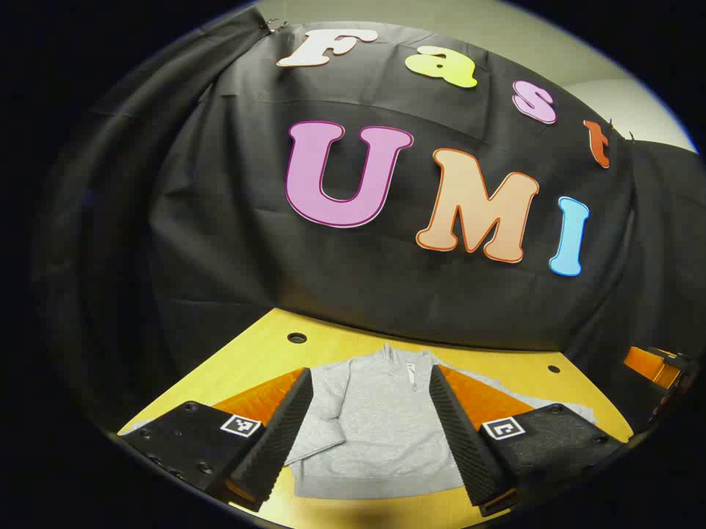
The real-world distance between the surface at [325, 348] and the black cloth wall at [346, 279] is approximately two hundred fifteen millimetres.
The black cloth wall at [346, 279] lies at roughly six hundred thirty-one millimetres from the camera.
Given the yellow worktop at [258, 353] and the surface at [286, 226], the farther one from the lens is the surface at [286, 226].
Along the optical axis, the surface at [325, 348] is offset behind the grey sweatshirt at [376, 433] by two hundred sixty-seven millimetres.
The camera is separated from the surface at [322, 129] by five hundred forty-six millimetres.
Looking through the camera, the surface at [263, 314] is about seven hundred twenty-one millimetres away.
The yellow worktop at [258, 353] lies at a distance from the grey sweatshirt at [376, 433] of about three hundred thirty-three millimetres.
